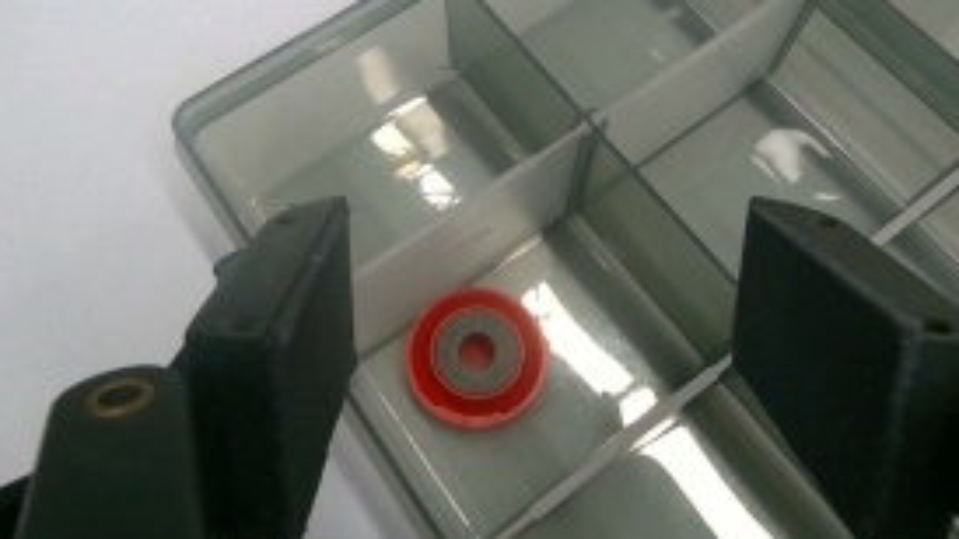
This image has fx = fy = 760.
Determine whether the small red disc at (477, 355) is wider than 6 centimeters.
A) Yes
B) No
B

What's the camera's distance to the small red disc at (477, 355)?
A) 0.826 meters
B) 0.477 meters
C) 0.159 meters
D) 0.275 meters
C

